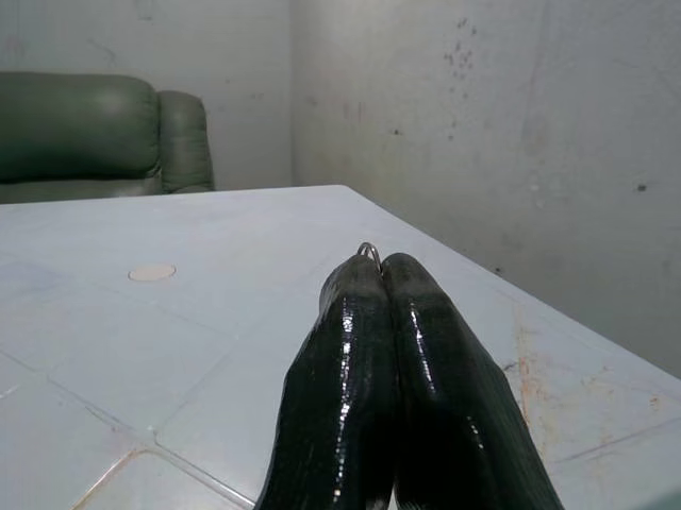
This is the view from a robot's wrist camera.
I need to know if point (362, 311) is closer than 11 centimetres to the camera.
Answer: yes
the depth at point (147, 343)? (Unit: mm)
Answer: 367 millimetres
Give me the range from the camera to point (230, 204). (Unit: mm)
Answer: 851 millimetres
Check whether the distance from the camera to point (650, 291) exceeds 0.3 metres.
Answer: yes
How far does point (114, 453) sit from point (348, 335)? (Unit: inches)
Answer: 10.1 inches
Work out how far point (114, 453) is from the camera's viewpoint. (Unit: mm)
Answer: 259 millimetres
